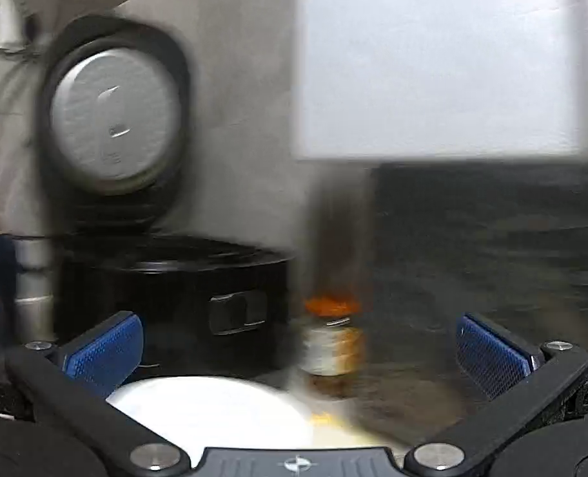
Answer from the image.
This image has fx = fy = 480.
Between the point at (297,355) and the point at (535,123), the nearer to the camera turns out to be the point at (535,123).
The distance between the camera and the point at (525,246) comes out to 31.0 centimeters.
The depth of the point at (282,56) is 68.3 centimeters.
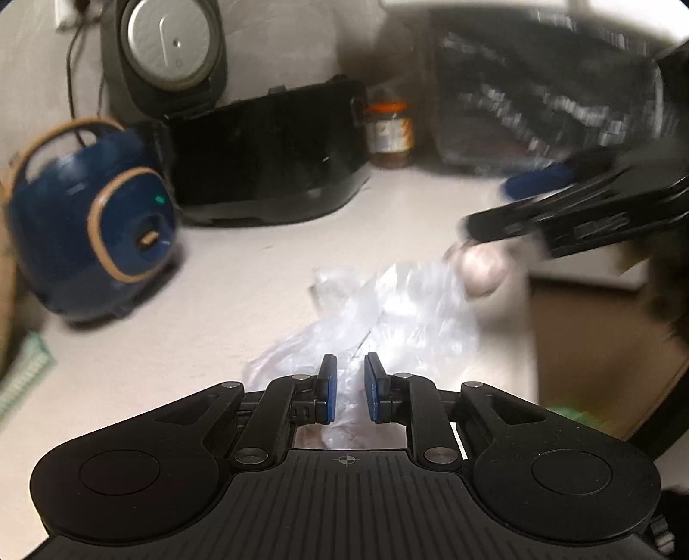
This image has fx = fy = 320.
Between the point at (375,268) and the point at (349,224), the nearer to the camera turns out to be the point at (375,268).
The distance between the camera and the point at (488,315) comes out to 22.5 centimeters.
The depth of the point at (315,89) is 31.9 centimeters.
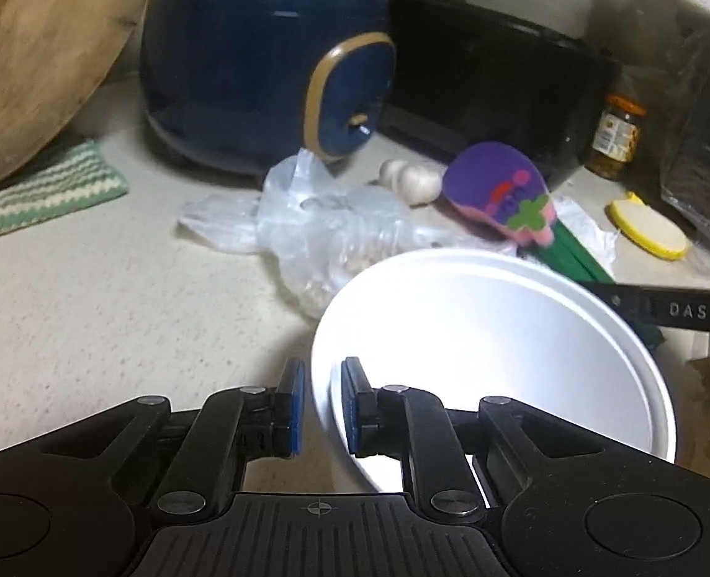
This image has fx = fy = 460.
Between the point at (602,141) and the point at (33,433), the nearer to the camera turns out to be the point at (33,433).
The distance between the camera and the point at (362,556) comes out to 5.3 centimeters.
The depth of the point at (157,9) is 27.7 centimeters.
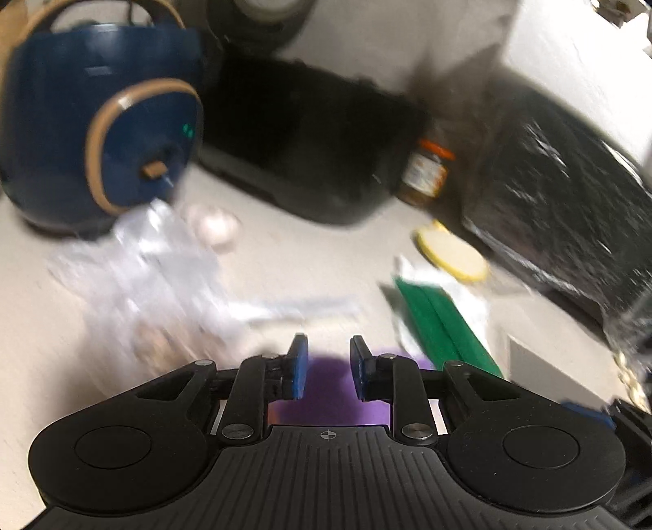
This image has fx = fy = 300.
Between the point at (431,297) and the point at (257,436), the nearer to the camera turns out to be the point at (257,436).
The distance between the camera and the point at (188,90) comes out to 19.1 centimeters.
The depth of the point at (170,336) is 15.7 centimeters.
